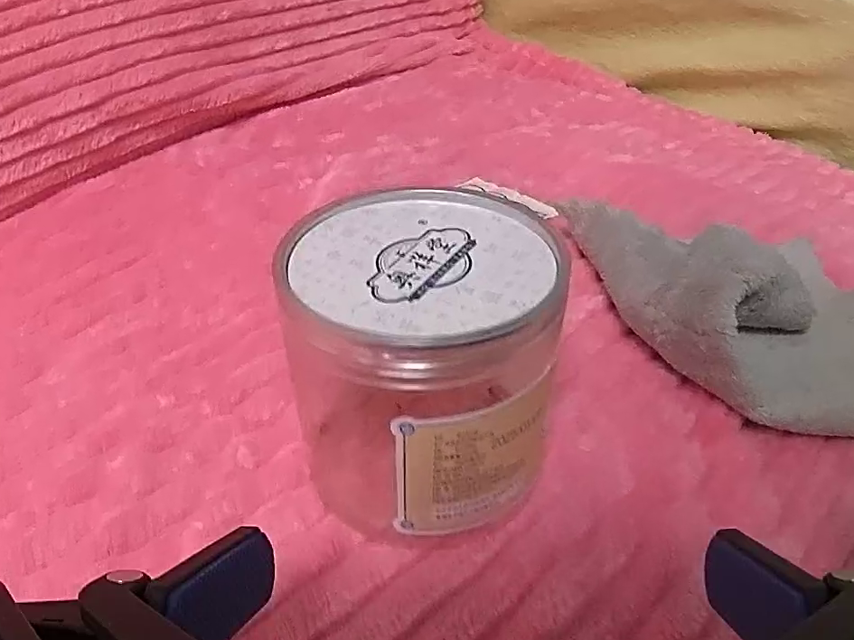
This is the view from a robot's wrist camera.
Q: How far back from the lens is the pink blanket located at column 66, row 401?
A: about 9.6 inches
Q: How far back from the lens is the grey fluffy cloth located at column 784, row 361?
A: about 10.5 inches
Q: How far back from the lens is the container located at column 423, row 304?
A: about 6.7 inches
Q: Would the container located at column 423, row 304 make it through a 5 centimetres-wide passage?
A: no
